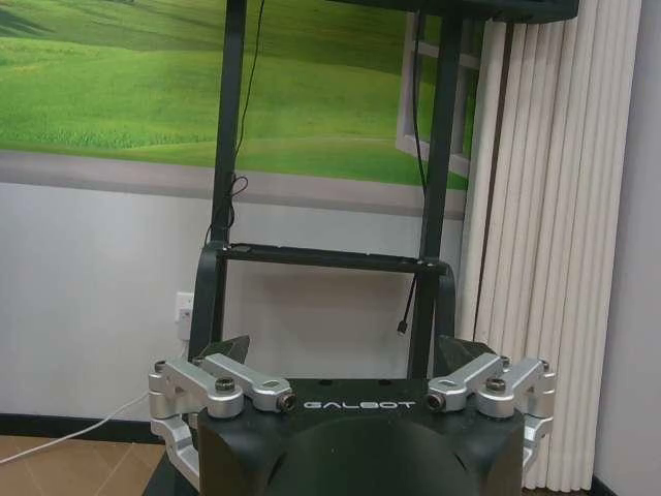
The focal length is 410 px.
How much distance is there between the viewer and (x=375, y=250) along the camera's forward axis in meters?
1.116

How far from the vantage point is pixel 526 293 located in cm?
99.1

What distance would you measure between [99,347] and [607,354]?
1348 millimetres

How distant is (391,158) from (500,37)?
0.381m

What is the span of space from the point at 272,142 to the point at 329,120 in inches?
6.49

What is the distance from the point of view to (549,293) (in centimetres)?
99.2

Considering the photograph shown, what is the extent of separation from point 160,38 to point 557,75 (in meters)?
0.999

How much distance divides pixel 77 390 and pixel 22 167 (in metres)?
0.616

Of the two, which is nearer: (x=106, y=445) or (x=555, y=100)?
(x=555, y=100)

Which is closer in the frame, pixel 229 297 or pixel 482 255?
pixel 482 255

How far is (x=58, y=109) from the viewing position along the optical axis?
3.425 feet

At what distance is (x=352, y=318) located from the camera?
112.6 cm

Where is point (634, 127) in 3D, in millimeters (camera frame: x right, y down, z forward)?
(772, -306, 995)

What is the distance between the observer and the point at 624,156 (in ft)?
3.330

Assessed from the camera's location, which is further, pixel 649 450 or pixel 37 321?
pixel 37 321

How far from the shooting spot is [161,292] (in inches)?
43.14

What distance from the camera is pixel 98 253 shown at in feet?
3.542

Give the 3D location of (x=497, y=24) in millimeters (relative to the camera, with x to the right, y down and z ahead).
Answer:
(416, -545, 964)

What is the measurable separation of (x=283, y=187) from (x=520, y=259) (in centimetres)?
62.8

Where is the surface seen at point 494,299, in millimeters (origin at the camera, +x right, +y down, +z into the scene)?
(415, 120, 986)

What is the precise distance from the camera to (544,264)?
0.988 m
